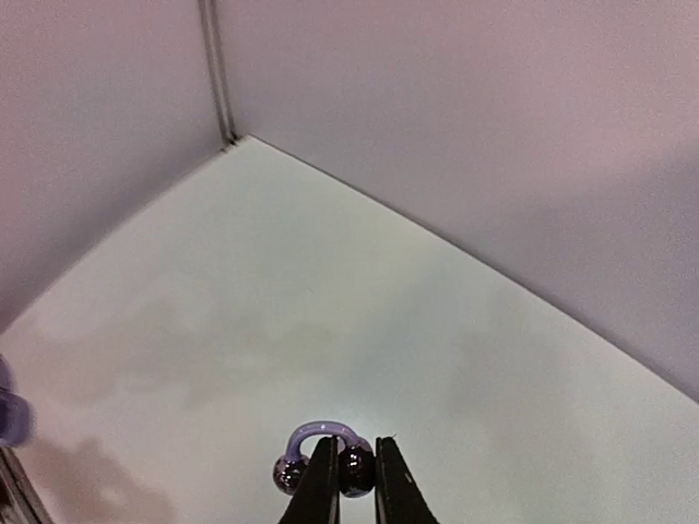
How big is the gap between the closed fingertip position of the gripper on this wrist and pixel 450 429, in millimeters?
369

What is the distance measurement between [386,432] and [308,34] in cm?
55.2

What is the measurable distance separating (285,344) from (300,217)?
0.22 m

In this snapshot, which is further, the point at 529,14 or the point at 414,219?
the point at 414,219

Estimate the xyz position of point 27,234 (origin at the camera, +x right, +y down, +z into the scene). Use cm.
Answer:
(-55.2, -4.6, 46.8)

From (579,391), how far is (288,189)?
57.1 cm

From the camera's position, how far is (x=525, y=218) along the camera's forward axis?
0.47 meters

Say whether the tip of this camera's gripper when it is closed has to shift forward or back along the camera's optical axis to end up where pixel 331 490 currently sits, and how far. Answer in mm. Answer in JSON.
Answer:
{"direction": "back", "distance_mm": 25}

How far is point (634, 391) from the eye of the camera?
0.43 m

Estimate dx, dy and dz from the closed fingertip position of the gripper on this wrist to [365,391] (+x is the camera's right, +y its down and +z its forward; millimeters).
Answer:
(16, 107, 344)

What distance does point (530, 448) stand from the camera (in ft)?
1.28

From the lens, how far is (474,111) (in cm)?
41.4

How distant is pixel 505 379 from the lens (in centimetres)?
44.8

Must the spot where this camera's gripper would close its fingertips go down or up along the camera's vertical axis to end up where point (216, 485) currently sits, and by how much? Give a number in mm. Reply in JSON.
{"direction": "down", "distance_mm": 205}

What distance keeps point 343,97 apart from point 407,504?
21.80 inches

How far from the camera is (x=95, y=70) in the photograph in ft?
1.47

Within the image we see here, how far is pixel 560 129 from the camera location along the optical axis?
1.170ft

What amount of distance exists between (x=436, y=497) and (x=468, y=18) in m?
0.54

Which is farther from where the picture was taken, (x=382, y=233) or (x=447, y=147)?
(x=382, y=233)

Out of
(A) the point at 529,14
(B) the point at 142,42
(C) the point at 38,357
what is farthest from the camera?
(B) the point at 142,42

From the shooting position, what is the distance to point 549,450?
0.39 m

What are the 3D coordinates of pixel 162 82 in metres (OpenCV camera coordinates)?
(-0.349, -0.330, 0.574)

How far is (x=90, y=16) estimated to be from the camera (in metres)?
0.39

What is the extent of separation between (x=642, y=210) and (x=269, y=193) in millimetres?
573

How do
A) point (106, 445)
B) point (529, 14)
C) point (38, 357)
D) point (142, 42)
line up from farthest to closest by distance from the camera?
1. point (142, 42)
2. point (38, 357)
3. point (106, 445)
4. point (529, 14)

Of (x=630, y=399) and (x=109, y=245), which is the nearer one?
(x=630, y=399)

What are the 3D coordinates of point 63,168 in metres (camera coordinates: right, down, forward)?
(-0.484, -0.155, 0.485)
